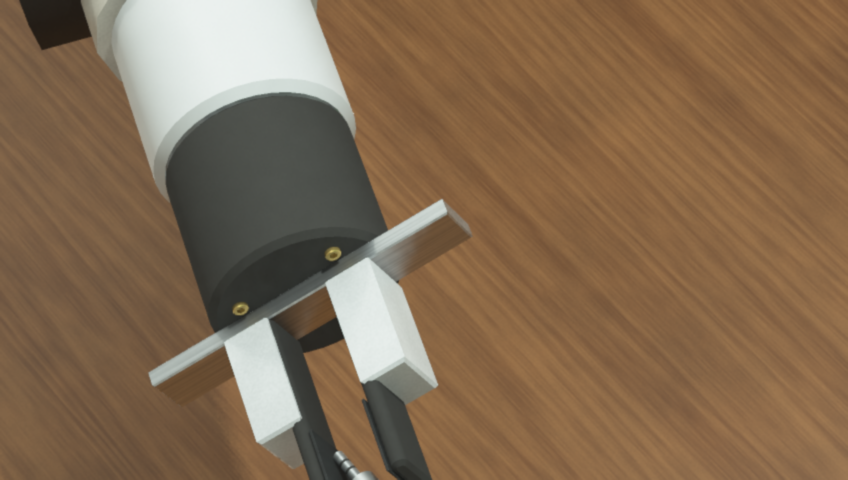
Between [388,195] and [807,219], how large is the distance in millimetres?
166

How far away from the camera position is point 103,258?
1.286m

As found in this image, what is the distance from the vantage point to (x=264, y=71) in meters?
1.006

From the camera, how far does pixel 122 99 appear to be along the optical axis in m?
1.324

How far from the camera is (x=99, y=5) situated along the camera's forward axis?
3.439 feet

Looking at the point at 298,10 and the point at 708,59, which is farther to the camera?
the point at 708,59

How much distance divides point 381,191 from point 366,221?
11.81 inches

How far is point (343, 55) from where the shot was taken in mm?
1320

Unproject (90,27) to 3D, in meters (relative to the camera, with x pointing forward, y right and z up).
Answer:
(1.066, -0.110, 0.070)

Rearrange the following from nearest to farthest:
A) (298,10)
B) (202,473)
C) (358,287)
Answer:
(358,287), (298,10), (202,473)

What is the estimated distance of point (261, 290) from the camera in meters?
0.984

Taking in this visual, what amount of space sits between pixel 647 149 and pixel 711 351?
0.096 meters

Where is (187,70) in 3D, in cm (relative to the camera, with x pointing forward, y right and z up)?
(101.2, -7.4, 5.3)

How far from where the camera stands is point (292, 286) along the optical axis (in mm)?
987

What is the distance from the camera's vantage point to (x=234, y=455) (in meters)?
1.231

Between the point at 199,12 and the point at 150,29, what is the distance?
0.018 m

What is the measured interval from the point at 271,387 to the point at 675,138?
13.74 inches

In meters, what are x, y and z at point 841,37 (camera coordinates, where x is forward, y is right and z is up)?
(1.290, 0.167, 0.081)

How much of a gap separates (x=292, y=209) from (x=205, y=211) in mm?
31

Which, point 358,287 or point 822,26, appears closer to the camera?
point 358,287

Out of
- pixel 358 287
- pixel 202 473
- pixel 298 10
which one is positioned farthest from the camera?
pixel 202 473

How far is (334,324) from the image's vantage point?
1009 mm
